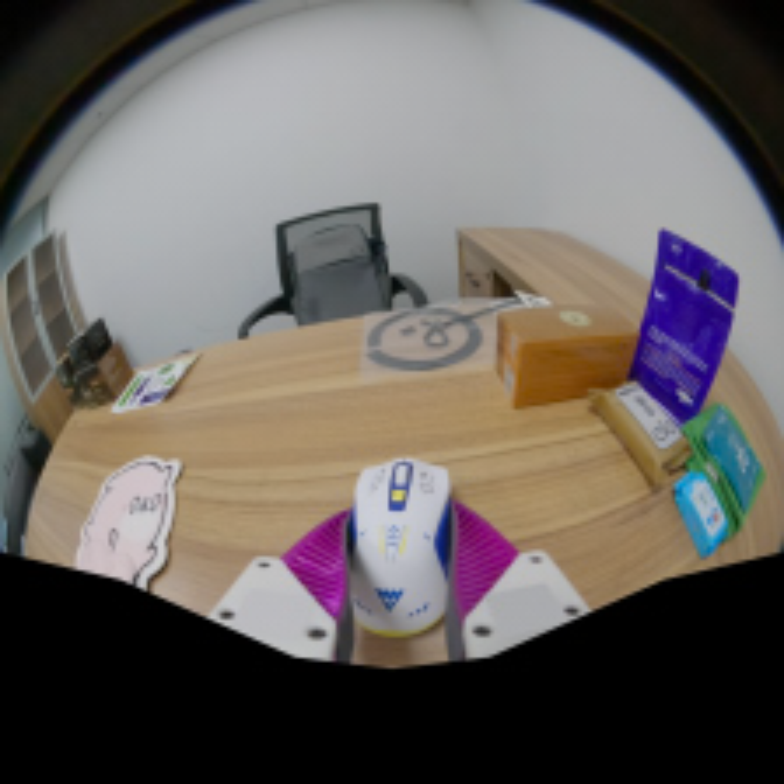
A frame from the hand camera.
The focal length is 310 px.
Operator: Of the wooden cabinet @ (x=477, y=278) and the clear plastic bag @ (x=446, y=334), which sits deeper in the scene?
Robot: The wooden cabinet sits farther back.
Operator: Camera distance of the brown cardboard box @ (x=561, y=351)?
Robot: Its depth is about 24.7 cm.
